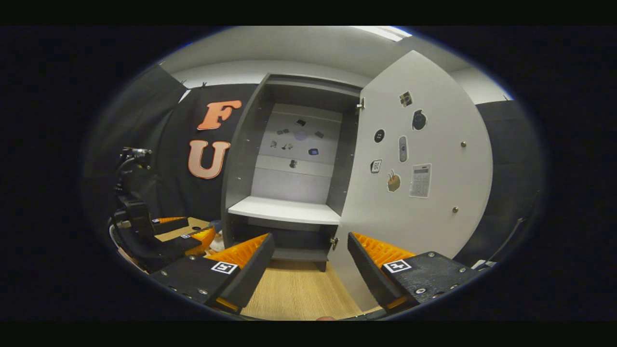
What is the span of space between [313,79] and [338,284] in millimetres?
944

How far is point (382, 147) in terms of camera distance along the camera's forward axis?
0.310 metres

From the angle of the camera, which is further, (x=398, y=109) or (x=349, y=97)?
(x=349, y=97)

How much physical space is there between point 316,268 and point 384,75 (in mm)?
865

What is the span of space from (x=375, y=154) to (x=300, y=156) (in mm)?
480

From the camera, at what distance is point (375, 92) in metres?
0.358

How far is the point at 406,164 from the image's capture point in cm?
22.0

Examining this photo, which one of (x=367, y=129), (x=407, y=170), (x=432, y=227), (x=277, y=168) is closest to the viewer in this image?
(x=432, y=227)

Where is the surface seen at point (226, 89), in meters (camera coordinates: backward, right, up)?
(-0.852, -0.623, 0.749)

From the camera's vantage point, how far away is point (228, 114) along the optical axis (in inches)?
34.09

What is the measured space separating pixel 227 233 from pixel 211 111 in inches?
37.38

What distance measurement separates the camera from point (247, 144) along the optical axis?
512 mm

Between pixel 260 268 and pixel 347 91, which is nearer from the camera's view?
pixel 260 268

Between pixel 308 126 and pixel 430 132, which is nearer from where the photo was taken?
pixel 430 132

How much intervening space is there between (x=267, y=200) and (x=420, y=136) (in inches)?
25.81

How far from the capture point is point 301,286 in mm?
444

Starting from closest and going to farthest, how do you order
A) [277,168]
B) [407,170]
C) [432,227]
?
1. [432,227]
2. [407,170]
3. [277,168]

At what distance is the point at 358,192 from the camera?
1.310 feet

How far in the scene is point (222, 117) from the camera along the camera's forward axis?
859 mm

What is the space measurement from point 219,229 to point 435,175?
0.659m

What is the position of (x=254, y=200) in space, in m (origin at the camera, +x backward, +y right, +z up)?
(-0.653, -0.249, -0.117)

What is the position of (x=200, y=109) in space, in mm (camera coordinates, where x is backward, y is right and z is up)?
(-822, -810, 573)

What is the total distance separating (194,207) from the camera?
847 mm
